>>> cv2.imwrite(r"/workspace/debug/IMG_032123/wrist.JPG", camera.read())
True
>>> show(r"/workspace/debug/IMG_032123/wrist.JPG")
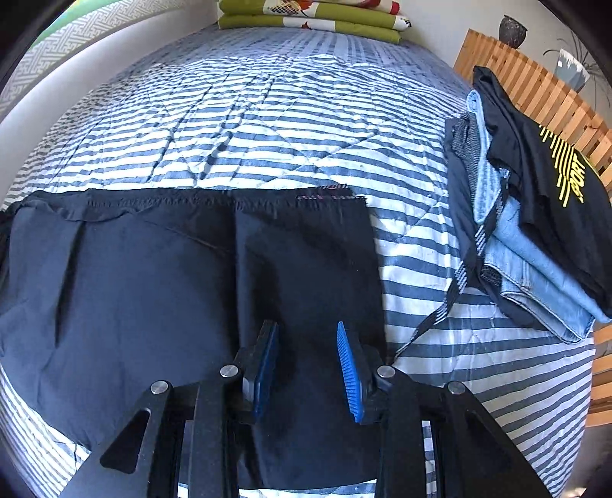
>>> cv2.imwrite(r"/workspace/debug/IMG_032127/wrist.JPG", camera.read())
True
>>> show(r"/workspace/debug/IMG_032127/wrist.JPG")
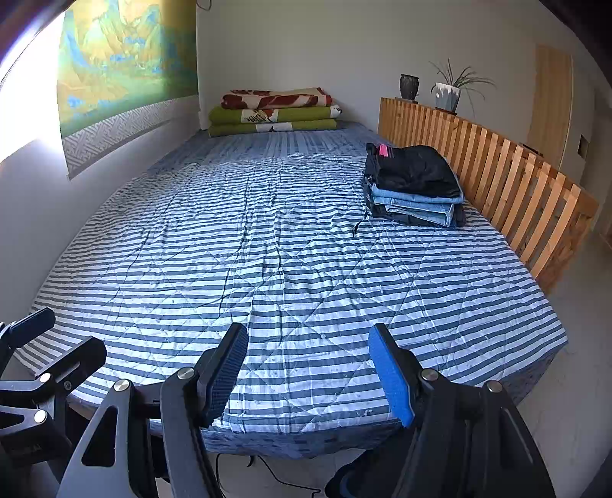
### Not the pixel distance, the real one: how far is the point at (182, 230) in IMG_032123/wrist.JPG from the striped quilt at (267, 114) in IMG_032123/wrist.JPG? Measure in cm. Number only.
19.0

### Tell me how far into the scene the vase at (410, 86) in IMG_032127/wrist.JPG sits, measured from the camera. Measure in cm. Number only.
121.2

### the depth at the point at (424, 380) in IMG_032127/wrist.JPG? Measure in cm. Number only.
7.4

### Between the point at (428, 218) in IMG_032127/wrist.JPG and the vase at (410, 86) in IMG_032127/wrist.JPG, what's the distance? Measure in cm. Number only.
141.4

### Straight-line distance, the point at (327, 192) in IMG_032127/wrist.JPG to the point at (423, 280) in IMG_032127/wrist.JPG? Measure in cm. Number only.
38.4

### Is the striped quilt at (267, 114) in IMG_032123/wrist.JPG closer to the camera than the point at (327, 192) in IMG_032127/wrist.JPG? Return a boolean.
True

